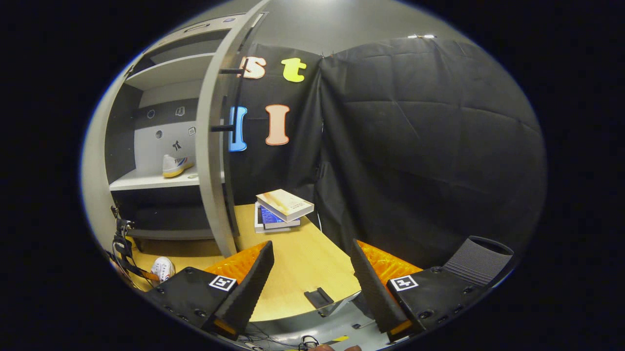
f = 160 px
Checking: how far is the spot at (x=369, y=155) from my camera right now?
Options: 0.760 metres | 0.515 metres
-> 0.760 metres
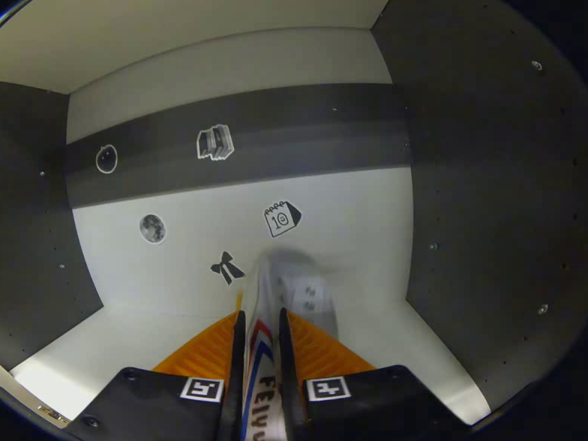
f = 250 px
Checking: how far is the back panel located at (x=335, y=239) from my camera right now?
Options: 0.278 metres | 0.183 metres
-> 0.278 metres
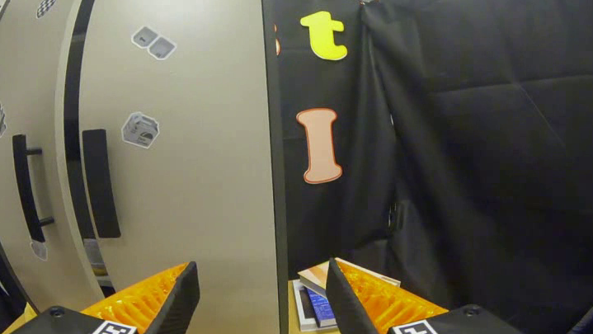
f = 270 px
Checking: how far is the spot at (x=317, y=209) from my camera right now?
Options: 1.668 metres | 0.944 metres | 2.946 metres | 0.534 metres
-> 0.944 metres
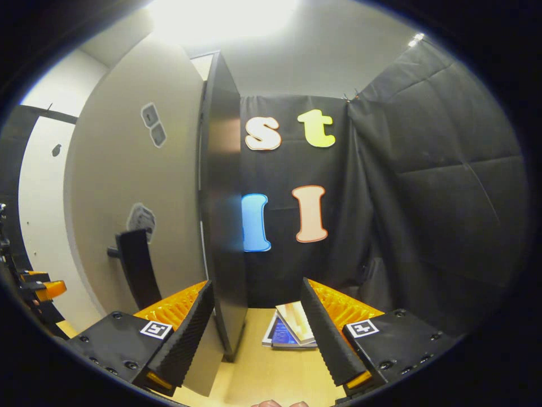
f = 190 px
Checking: how far is the spot at (x=254, y=146) from my camera right now?
Options: 0.444 metres | 0.838 metres
-> 0.838 metres
